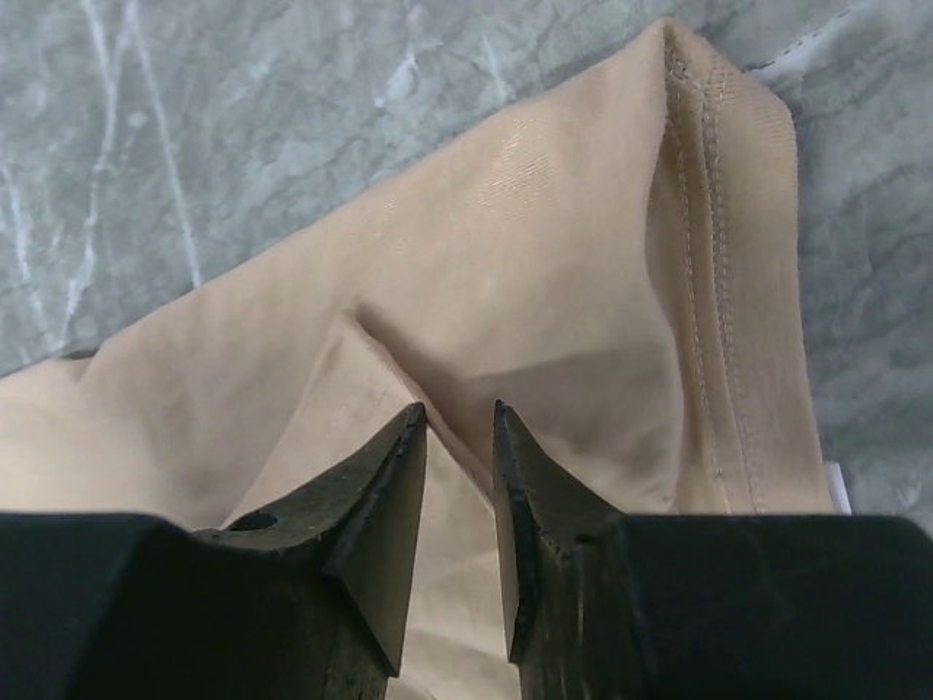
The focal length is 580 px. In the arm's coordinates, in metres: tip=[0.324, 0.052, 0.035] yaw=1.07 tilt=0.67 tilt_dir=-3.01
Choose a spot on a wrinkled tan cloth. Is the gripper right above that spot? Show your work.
Wrinkled tan cloth: pixel (585, 263)
Going straight down, the gripper lands at: (470, 406)
Offset right in the image ≈ 0.030 m
Offset up in the image ≈ 0.043 m
Image right, in the arm's axes = (cos(yaw), sin(yaw)) = (cos(1.07), sin(1.07)) = (0.480, 0.877)
Image up, in the arm's axes = (-sin(yaw), cos(yaw)) = (-0.877, 0.480)
Move = offset right · image right + offset up · image up = 0.030 · (0.480, 0.877) + 0.043 · (-0.877, 0.480) = (-0.023, 0.047) m
Target = tip + move = (0.324, 0.052) + (-0.023, 0.047) = (0.301, 0.099) m
Length of the move = √((-0.023)² + 0.047²) = 0.052 m
Lined up (within 0.02 m)? 0.052 ≥ 0.02, so no
